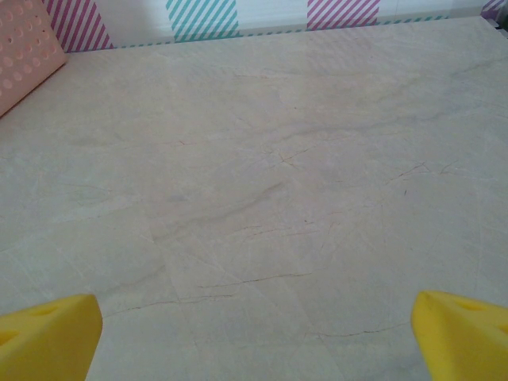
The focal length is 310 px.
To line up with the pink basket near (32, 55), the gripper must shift left.
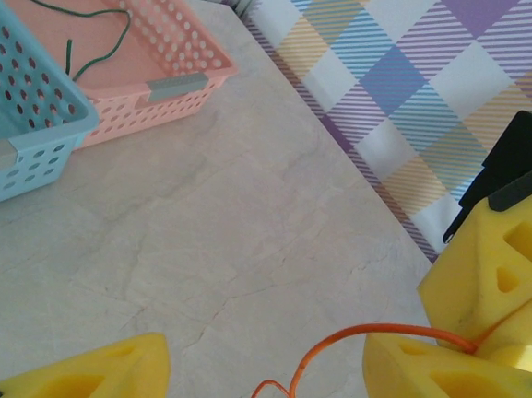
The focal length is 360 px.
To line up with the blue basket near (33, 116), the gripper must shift left.
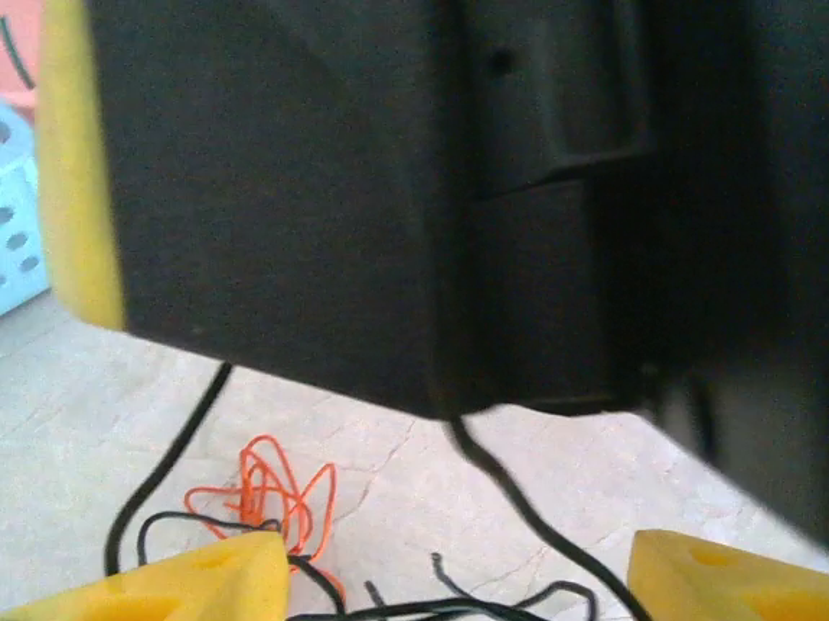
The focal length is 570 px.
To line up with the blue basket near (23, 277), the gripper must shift left.
